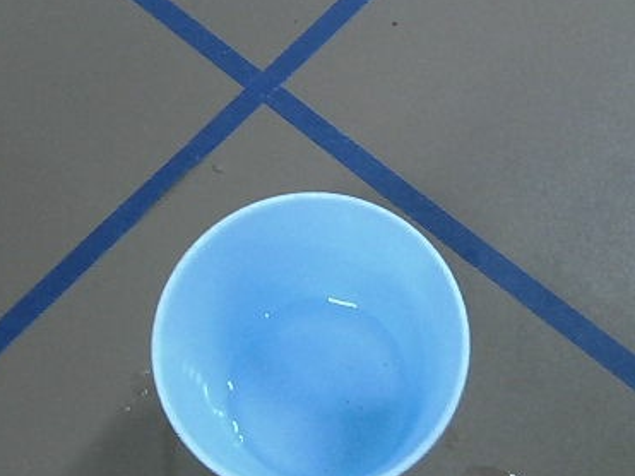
Is distance camera to point (231, 468) smaller than 9 centimetres? No
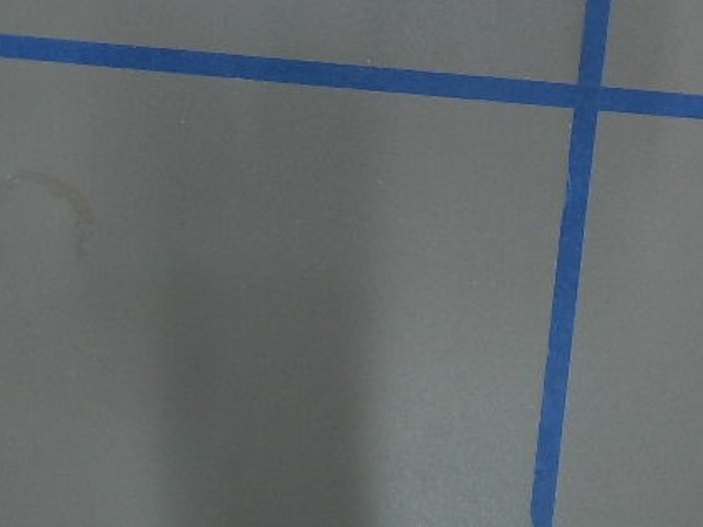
Is distance camera to point (35, 251) smaller than 20 centimetres? No
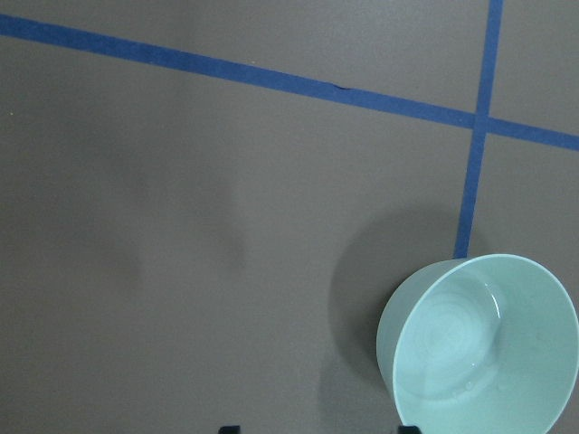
Is distance camera to point (392, 390) smaller than 14 centimetres? No
